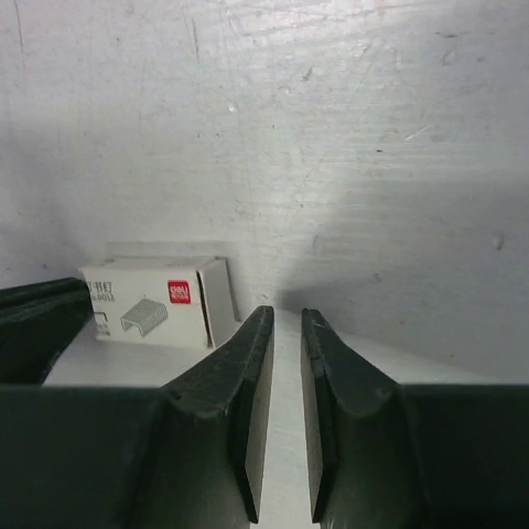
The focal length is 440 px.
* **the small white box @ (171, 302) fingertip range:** 4 cm
